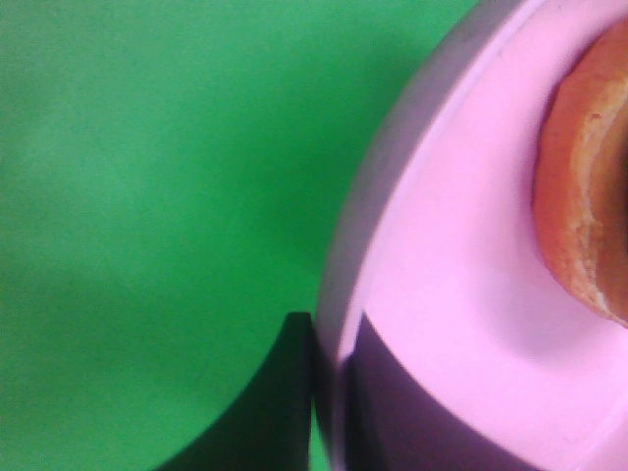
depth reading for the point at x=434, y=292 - 12.4 cm
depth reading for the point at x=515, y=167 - 12.9 cm
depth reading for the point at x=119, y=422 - 22.2 cm
